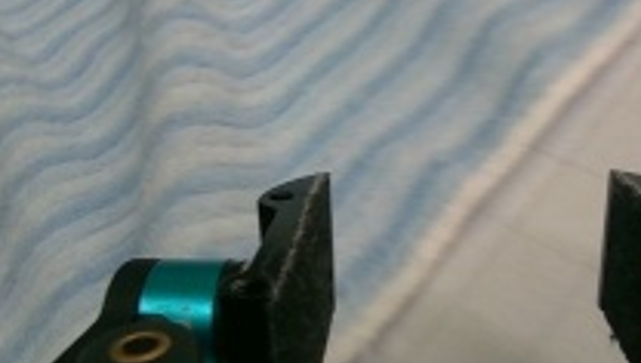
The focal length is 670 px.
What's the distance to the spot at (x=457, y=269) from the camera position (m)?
about 0.14 m

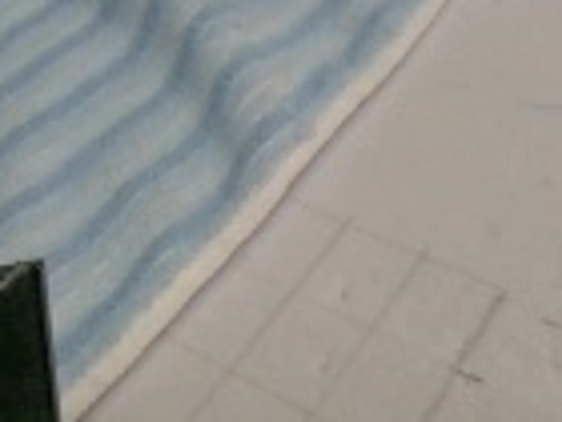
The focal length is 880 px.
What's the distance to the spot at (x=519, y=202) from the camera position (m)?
about 0.21 m

